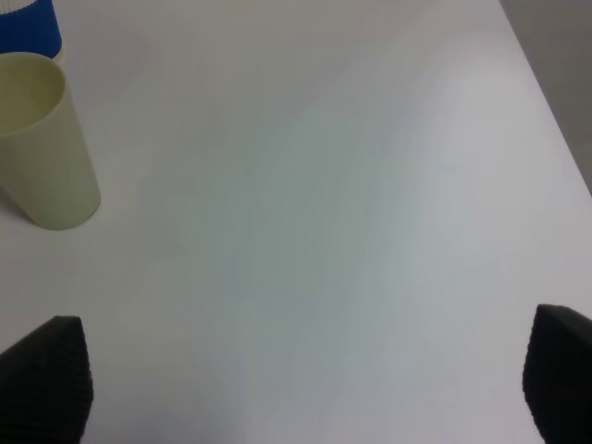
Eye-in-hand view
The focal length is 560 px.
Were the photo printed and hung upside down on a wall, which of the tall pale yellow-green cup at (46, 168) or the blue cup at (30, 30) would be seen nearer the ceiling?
the tall pale yellow-green cup

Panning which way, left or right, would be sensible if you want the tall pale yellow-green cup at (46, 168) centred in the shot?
left

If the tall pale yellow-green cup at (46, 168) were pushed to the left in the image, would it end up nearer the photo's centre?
no

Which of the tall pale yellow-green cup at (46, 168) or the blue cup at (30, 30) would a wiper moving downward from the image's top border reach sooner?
the blue cup

